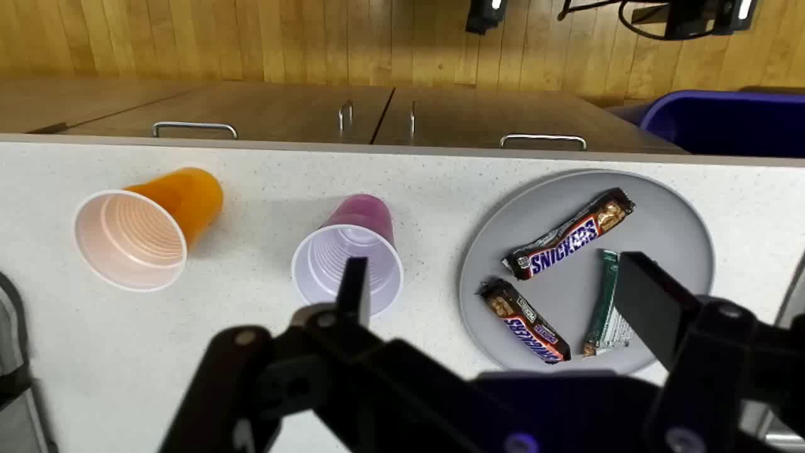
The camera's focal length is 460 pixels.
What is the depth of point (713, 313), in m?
0.109
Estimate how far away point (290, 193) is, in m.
0.475
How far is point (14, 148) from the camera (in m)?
0.466
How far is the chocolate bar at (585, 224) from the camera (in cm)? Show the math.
Physical span ≈ 13.2 cm
Edges: (511, 271), (628, 198)
Span in pixels = √((628 - 511)² + (271 - 198)²) = 138 px
Distance from the camera = focal length × physical span / span in pixels = 460 × 13.2 / 138 = 44.0 cm
